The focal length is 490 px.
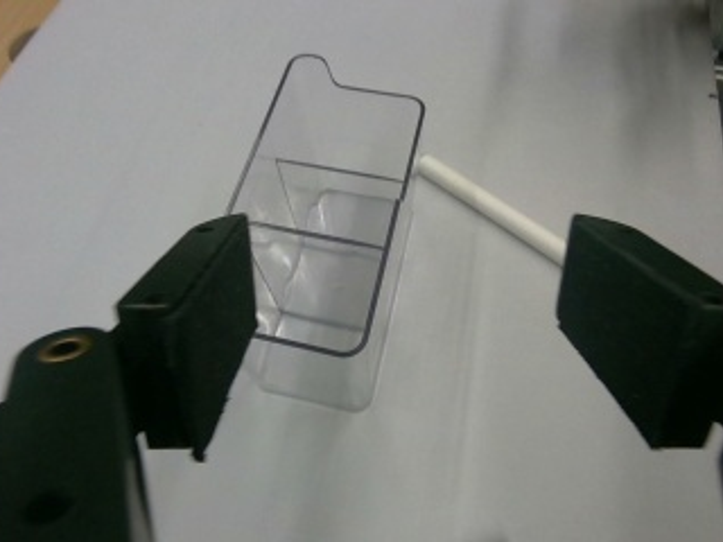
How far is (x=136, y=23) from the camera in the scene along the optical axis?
385 mm

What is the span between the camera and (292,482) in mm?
237

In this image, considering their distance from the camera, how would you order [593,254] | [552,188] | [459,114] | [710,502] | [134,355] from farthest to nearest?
[459,114] → [552,188] → [710,502] → [593,254] → [134,355]

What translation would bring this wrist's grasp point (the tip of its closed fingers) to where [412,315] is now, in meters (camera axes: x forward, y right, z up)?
(0.160, 0.016, -0.022)

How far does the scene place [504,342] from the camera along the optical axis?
0.858 feet

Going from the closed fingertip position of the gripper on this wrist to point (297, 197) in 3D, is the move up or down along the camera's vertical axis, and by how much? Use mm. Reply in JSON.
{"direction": "up", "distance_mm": 40}

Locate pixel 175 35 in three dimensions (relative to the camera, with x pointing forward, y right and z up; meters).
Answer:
(0.378, -0.143, 0.181)

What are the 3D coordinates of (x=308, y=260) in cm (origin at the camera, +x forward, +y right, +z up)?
(28.8, -3.1, 0.6)

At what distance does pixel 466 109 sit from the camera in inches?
13.10

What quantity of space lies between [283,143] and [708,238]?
250 mm

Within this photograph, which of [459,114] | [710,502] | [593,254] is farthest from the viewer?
[459,114]

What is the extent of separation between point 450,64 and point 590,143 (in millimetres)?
113

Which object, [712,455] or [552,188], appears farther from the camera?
[552,188]

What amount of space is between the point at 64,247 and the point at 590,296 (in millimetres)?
305

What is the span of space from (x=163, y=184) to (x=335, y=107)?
140 mm

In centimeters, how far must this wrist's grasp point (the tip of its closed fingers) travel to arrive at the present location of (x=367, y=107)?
14.7

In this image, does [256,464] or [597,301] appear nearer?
[597,301]

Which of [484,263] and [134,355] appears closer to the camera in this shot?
[134,355]

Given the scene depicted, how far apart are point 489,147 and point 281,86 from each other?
0.523ft

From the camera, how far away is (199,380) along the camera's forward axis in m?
0.079

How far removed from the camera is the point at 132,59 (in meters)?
0.368

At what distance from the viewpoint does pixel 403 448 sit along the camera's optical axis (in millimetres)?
241

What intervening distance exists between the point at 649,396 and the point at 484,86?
11.87 inches

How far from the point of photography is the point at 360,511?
23.0 centimetres

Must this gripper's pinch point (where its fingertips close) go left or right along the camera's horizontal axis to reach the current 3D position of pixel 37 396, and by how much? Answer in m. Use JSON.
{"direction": "left", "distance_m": 0.054}

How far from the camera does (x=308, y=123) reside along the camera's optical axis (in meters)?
0.241

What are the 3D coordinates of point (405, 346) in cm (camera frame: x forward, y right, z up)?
(26.3, 2.4, -4.1)
